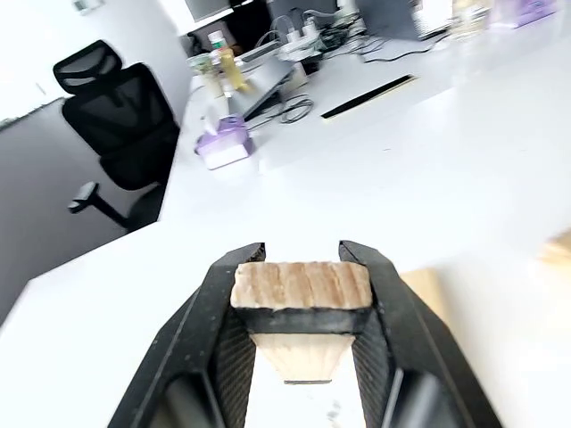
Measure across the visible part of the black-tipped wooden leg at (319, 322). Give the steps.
Physical span ≈ 2.9 cm
Edges: (246, 322), (364, 322)
Span in pixels = 364 − 246 = 118 px
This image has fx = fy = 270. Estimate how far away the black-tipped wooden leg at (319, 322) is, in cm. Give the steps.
Distance = focal length × physical span / span in pixels = 270 × 2.9 / 118 = 6.6 cm
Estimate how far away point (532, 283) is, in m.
0.210
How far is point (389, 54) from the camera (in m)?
0.748
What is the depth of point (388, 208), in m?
0.327
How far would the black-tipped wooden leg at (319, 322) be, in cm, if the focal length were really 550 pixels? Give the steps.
Distance = focal length × physical span / span in pixels = 550 × 2.9 / 118 = 13.5 cm
